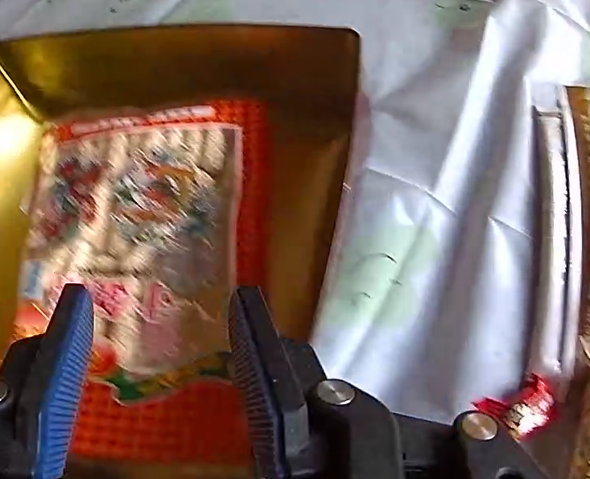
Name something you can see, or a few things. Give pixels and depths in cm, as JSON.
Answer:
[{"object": "bag", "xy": [146, 222], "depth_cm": 23.8}]

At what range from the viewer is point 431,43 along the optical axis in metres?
0.295

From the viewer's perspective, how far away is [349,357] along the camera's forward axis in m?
0.218

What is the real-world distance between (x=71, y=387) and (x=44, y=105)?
0.313 meters

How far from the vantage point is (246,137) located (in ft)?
0.863

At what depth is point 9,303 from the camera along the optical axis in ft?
0.809

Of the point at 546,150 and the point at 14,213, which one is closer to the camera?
the point at 546,150

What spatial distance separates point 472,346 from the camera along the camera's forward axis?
209 mm

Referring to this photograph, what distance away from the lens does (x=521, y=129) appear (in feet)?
0.819

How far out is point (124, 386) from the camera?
0.675 feet

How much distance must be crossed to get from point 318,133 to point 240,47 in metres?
0.066

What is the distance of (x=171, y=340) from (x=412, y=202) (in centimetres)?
13.3

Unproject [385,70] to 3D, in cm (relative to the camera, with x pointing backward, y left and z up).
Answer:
(-29.0, -6.0, 10.0)

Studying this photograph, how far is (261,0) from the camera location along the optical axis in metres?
0.338

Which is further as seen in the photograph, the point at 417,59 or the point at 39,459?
the point at 417,59

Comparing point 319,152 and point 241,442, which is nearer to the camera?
point 241,442

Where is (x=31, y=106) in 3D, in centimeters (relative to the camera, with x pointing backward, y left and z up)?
(-33.1, 20.1, 10.1)

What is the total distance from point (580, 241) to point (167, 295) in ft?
0.660
